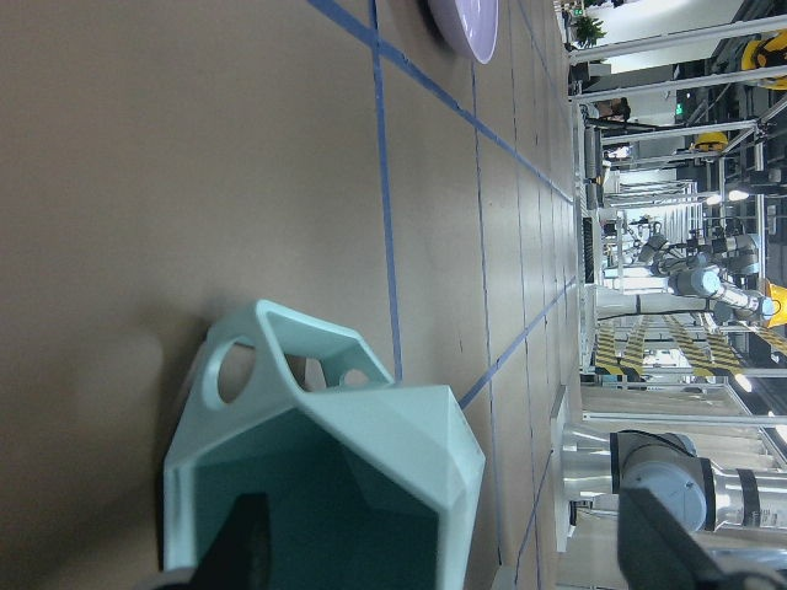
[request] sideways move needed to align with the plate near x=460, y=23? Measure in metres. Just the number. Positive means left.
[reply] -0.028
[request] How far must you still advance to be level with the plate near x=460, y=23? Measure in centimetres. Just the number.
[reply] 24.8
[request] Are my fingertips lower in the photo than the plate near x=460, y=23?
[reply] yes
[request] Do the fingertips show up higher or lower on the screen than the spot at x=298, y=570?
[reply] higher
